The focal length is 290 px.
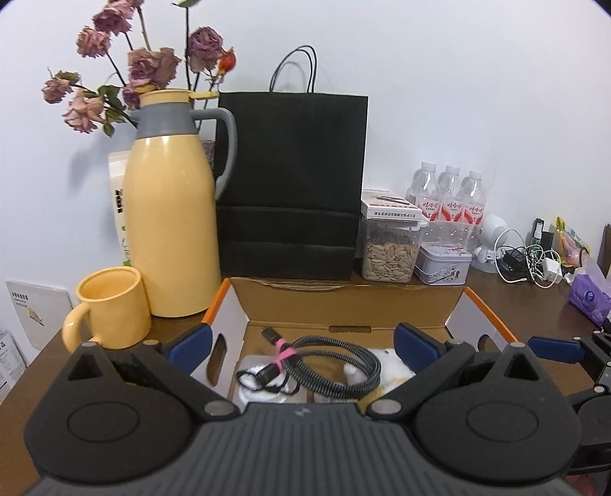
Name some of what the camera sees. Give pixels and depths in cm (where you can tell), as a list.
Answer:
- cable (336, 368)
- box (474, 309): 32.4 cm

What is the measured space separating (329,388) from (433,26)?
2.342 feet

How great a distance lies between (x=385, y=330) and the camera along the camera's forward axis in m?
0.377

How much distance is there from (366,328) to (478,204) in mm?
413

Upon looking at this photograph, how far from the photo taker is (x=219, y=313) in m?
0.295

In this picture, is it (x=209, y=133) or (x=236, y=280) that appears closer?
(x=236, y=280)

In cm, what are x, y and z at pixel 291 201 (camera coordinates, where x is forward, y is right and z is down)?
(47.7, -2.1, -9.1)

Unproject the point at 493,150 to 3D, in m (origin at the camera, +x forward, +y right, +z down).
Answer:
(0.545, 0.459, -0.255)

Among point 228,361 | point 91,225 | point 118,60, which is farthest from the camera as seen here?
point 91,225

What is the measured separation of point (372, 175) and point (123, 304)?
0.512 m

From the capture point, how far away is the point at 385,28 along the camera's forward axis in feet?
1.458

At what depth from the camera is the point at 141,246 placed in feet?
1.096

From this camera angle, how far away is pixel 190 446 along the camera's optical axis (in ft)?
0.146

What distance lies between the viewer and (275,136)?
0.441 meters

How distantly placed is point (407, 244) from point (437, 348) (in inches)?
16.36

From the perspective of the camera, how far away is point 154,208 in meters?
0.318

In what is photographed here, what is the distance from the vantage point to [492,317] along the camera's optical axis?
0.285m

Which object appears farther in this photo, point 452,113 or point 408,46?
point 452,113
